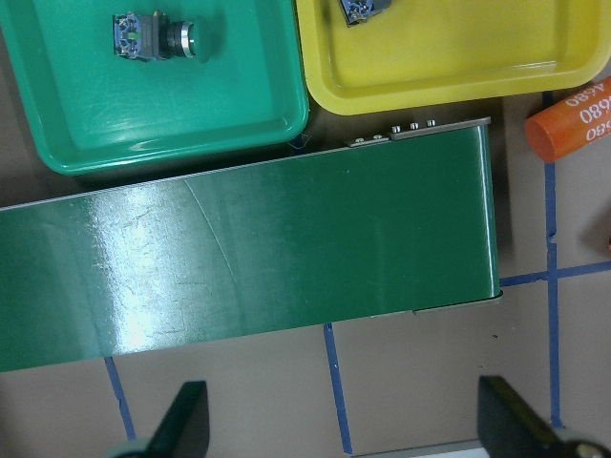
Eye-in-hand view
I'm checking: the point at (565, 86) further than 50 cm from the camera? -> No.
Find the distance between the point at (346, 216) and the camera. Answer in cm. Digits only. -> 37.2
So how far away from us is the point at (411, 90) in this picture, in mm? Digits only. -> 387
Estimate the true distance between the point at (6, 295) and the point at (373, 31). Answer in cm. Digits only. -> 40.3
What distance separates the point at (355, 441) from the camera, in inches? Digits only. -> 20.1
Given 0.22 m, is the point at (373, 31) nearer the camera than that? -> No.
